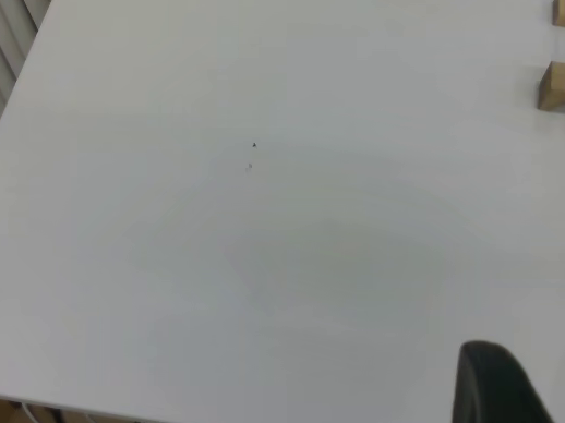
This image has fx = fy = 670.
the point at (273, 294) or the point at (155, 9) farther away ... The point at (155, 9).
nearer the camera, the point at (409, 40) or the point at (192, 299) ... The point at (192, 299).
the point at (358, 142) depth (from camera) ... 55.9 cm.
the point at (237, 156) distance from viewpoint ... 55.4 cm.
the point at (495, 58) camera range ... 60.0 cm.
Euclidean the point at (495, 58)–the point at (192, 299) ... 34.3 cm.
